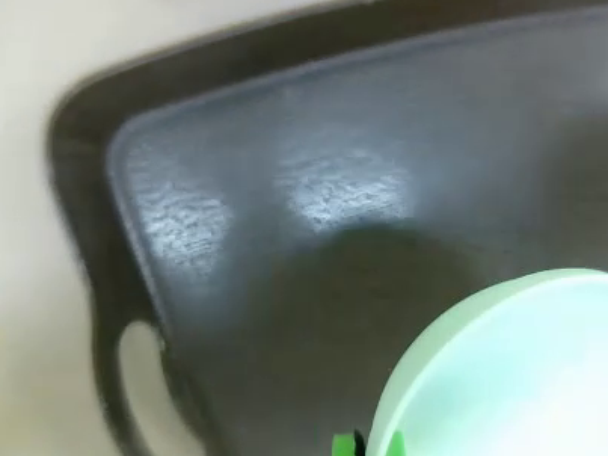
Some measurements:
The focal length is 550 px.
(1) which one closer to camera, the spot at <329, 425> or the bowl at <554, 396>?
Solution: bowl at <554, 396>
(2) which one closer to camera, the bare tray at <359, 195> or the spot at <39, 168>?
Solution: spot at <39, 168>
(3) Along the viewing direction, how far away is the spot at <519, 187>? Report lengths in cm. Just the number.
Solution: 27.2
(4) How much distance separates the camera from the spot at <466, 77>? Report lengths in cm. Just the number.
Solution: 25.6
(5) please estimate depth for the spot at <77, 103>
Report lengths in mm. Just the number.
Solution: 215
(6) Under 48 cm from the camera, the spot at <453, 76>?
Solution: yes
